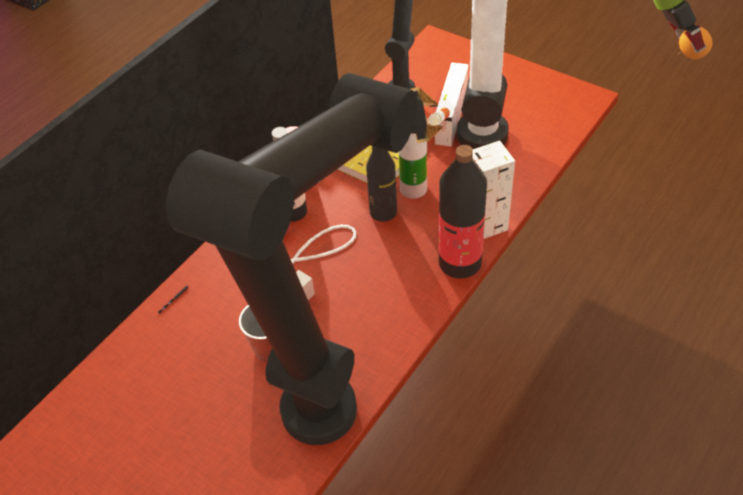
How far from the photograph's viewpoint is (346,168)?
1.954 meters

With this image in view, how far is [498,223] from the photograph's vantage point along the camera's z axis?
5.911ft

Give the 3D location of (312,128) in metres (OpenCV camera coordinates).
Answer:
(-0.081, -0.164, 1.202)

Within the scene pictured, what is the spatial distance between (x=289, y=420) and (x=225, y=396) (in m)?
0.151

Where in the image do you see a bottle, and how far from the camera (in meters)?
[461, 216], 1.614 meters

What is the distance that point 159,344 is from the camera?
5.549 ft

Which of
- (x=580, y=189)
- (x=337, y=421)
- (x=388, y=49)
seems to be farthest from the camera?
(x=580, y=189)

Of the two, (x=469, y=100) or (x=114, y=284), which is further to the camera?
(x=114, y=284)

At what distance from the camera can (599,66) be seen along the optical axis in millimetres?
3206

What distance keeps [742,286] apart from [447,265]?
122.2cm

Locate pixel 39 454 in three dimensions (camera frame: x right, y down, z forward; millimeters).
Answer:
(-589, 367, 1553)

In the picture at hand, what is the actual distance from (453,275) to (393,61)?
574 mm

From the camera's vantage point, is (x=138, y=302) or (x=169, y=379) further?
(x=138, y=302)

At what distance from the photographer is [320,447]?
153.3cm

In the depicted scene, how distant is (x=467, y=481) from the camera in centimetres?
219.5

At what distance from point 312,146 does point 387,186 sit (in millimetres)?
638

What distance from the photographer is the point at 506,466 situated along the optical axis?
2.215 meters

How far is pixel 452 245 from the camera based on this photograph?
1.685 m
